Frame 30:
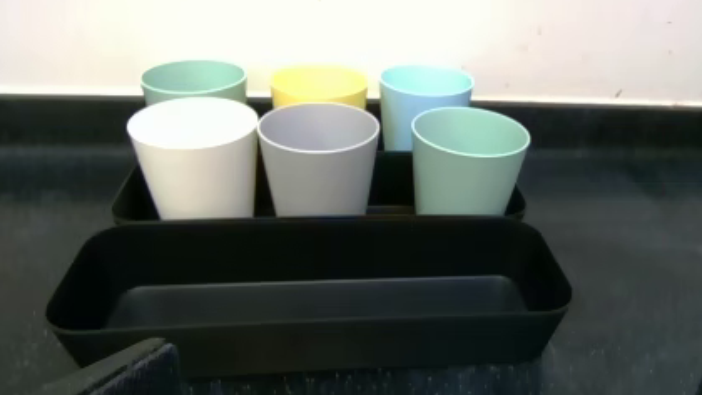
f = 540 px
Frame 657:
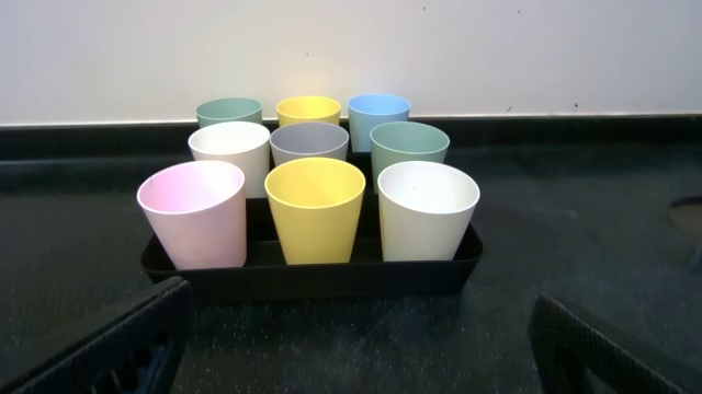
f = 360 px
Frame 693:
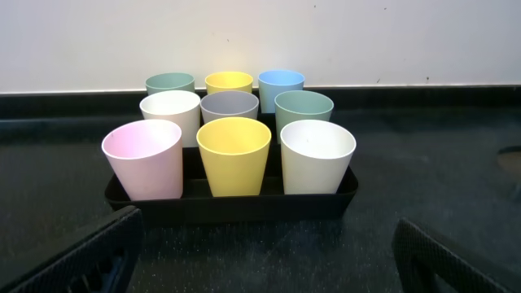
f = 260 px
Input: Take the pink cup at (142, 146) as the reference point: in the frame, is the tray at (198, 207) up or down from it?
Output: Down
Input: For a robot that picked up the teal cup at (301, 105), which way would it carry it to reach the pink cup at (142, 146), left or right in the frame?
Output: Left
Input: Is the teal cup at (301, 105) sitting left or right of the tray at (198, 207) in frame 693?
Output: Right
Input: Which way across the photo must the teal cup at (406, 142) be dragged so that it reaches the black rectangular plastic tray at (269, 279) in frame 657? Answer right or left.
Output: Left
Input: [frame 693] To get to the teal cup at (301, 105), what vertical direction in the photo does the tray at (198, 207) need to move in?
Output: Up
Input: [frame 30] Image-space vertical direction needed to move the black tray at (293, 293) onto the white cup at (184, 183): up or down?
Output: Up
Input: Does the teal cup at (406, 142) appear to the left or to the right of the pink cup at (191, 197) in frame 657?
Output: Right
